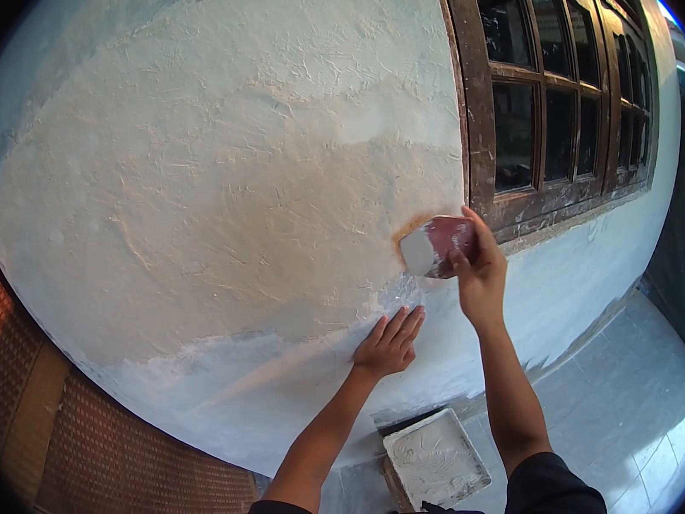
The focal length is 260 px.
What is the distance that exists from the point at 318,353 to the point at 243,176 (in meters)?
0.324

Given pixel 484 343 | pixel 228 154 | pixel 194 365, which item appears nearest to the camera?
pixel 228 154

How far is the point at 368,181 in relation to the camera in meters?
0.293

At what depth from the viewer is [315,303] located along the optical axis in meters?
0.378

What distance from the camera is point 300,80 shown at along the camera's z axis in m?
0.215

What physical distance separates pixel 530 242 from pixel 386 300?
0.318 metres

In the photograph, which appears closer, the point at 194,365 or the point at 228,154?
the point at 228,154

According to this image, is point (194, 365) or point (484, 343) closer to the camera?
point (484, 343)

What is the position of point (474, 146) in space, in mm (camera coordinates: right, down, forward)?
(191, -162, 323)

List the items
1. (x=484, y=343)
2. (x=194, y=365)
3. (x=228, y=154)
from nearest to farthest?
(x=228, y=154) → (x=484, y=343) → (x=194, y=365)

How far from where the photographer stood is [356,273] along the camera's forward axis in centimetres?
36.2

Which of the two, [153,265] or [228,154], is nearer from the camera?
[228,154]

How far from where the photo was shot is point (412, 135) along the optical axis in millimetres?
271

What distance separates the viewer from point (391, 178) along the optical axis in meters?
0.295

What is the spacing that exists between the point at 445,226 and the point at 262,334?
0.315 m

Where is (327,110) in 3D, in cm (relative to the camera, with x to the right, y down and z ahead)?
(-1.5, -15.0, 23.9)

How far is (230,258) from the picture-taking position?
1.010ft

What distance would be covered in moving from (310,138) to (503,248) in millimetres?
392

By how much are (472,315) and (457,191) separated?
0.163 metres

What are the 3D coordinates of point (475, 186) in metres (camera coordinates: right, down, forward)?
(0.206, -0.110, 0.360)

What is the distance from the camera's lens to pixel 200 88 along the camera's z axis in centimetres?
19.3

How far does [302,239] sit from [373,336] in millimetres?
218

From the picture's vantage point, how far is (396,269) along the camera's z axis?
14.61 inches
